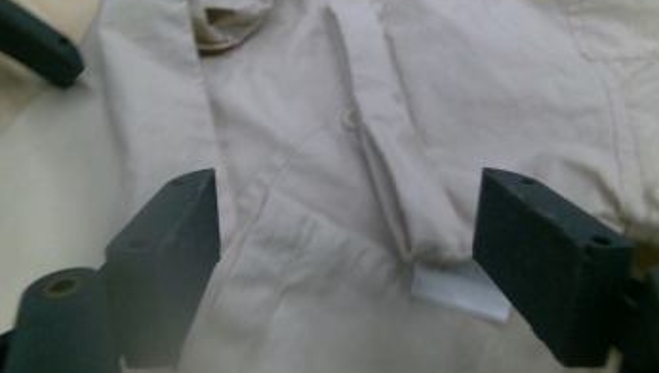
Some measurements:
<question>Guess how far the point at (105,78) is from the lens. In inches, please.</question>
<answer>5.7 inches.</answer>
<question>Guess how far the point at (73,176) is from the lens. In inches, please.</question>
<answer>5.7 inches.</answer>
<question>Guess how far the point at (252,164) is from the lens. In inches, please.</question>
<answer>6.0 inches.</answer>
<question>Guess how far the point at (568,35) is from the lens. In inches, please.</question>
<answer>8.0 inches.</answer>
<question>Guess how far the point at (296,259) is from the lens. In inches, please.</question>
<answer>5.4 inches.</answer>
